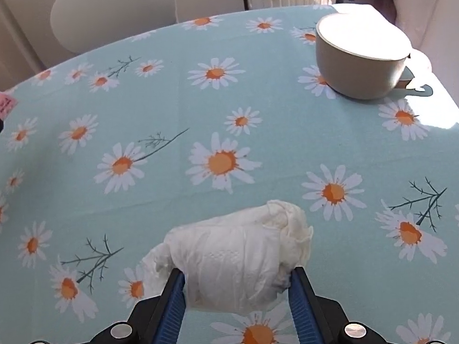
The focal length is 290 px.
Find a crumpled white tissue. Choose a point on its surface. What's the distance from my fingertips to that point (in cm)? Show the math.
Where the fingertips would meet: at (235, 284), depth ≈ 12.9 cm
Crumpled white tissue: at (239, 253), depth ≈ 11.2 cm
Forward = object depth − fingertip depth = 11.2 − 12.9 = -1.7 cm
Right of the fingertips ≈ 0.2 cm
Down from the fingertips ≈ -1.8 cm
Straight-line distance = √(forward² + right² + down²) = √((-1.7)² + 0.2² + (-1.8)²) = 2.5 cm
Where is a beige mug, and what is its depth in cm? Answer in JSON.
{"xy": [361, 61], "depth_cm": 22.4}
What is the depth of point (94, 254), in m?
0.24
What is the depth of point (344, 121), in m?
0.27
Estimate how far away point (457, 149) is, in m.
0.24
